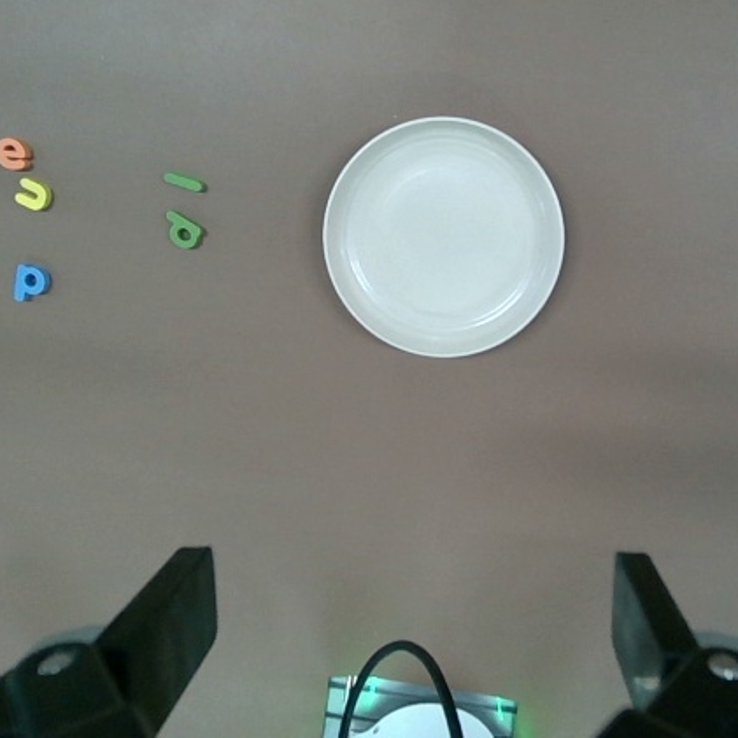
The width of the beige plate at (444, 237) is 7.9 inches.
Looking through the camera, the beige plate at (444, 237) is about 22.8 inches away.
